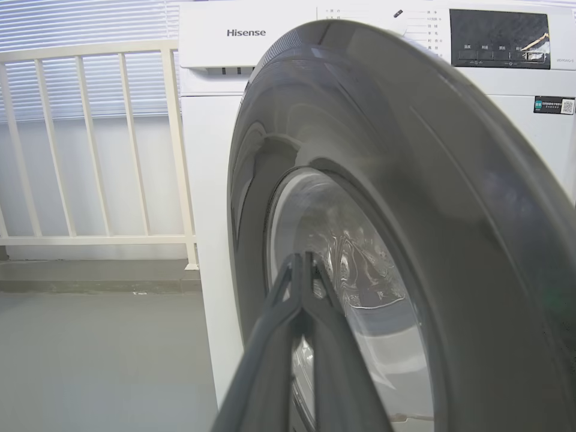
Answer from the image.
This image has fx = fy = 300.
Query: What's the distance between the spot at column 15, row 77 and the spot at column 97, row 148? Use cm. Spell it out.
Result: Thirty-nine centimetres.
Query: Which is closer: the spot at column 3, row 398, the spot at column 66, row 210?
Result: The spot at column 3, row 398.
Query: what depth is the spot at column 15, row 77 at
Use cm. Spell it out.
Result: One hundred fifteen centimetres.
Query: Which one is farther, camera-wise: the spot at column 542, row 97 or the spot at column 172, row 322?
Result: The spot at column 172, row 322.
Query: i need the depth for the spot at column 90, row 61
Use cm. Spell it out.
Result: One hundred twelve centimetres.
